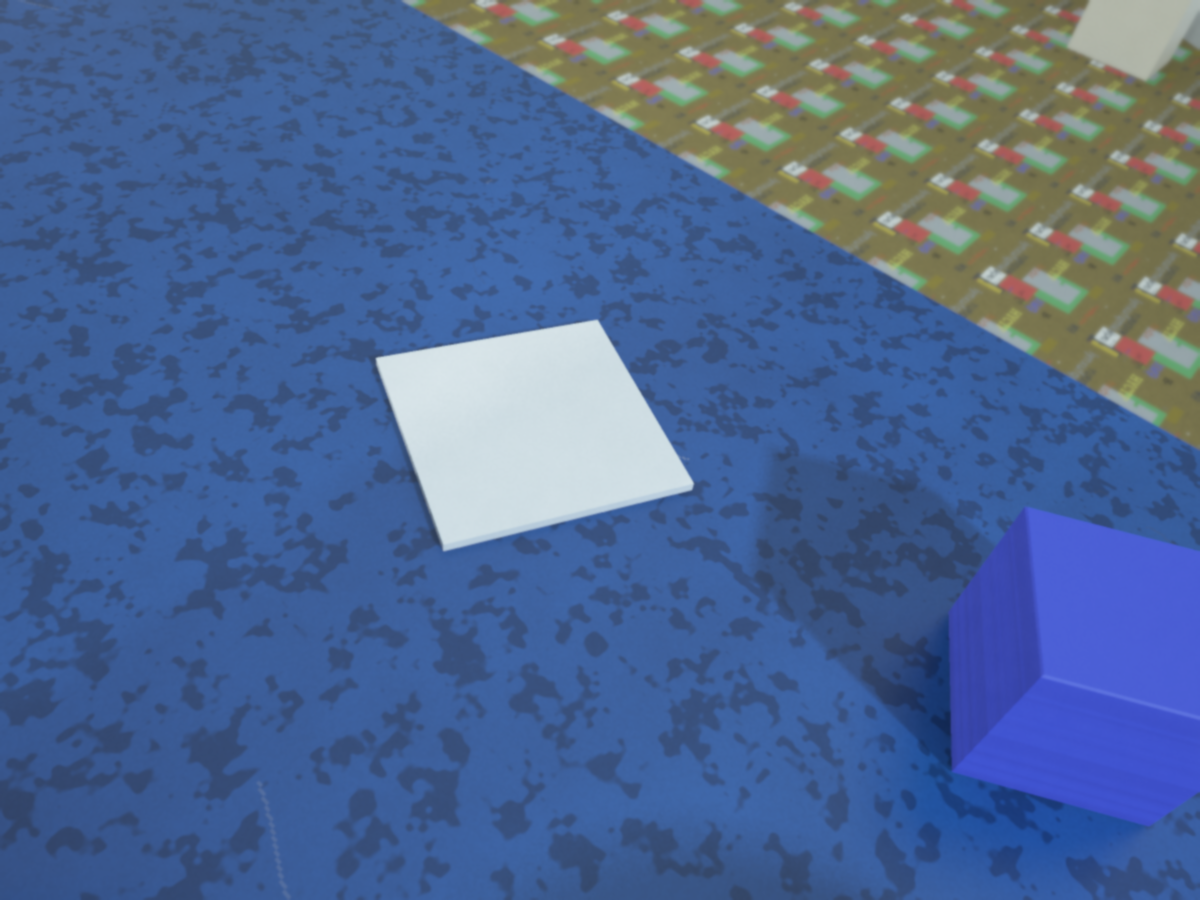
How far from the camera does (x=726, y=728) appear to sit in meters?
0.17

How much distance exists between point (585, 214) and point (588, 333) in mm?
55

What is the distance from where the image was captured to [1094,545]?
0.545 feet

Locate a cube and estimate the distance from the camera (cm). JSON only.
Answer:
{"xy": [1080, 668], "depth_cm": 14.8}

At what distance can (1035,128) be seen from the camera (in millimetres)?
2035

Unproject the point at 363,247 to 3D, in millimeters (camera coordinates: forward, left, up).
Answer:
(253, 63, 54)

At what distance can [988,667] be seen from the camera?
0.552 ft

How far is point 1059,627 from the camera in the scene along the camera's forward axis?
15.3 cm

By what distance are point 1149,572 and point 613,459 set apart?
0.10 meters

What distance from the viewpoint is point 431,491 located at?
0.651 feet

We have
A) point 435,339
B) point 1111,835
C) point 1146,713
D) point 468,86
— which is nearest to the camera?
point 1146,713

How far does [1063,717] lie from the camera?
15.3 centimetres

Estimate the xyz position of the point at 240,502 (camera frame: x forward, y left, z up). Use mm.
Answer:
(193, 73, -11)

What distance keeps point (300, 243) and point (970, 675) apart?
191mm

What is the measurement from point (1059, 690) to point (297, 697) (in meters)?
0.13

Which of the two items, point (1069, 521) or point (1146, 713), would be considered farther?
point (1069, 521)

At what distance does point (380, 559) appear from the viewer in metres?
0.19
